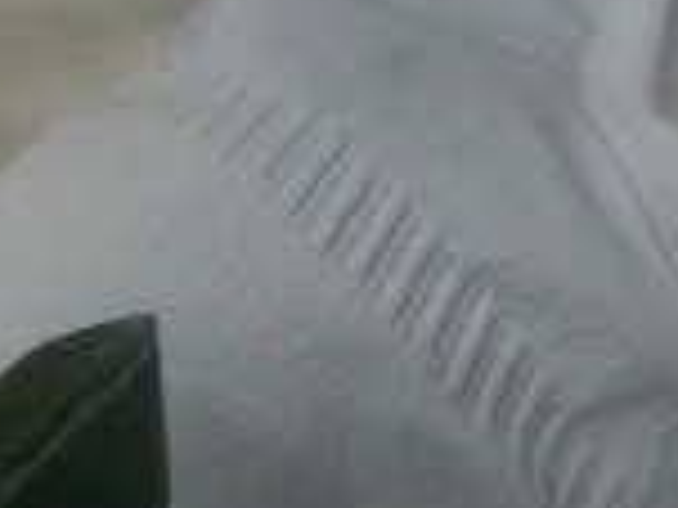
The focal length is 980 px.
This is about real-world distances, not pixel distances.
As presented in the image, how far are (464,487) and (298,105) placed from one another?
2.73 inches

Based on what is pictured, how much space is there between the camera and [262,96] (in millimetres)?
170

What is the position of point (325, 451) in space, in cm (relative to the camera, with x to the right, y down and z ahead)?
(-0.2, 2.9, 14.1)

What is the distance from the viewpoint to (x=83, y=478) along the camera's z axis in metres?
0.08

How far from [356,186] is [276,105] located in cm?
2.1

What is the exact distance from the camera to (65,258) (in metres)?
0.15

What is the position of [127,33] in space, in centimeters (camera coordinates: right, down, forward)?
(-6.6, -6.9, 32.5)

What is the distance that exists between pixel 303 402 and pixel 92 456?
6.4 cm

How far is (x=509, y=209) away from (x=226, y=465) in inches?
2.51

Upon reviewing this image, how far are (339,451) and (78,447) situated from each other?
0.07 m

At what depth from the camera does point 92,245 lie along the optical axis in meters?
0.15

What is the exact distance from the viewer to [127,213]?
0.16 meters

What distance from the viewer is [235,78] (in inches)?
6.80

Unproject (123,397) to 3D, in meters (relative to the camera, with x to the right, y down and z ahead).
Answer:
(-0.019, 0.013, 0.087)

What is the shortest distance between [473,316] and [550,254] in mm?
18

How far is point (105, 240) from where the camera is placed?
6.10 inches

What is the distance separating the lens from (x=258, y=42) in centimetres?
17.7

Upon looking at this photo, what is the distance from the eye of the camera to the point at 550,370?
151 mm
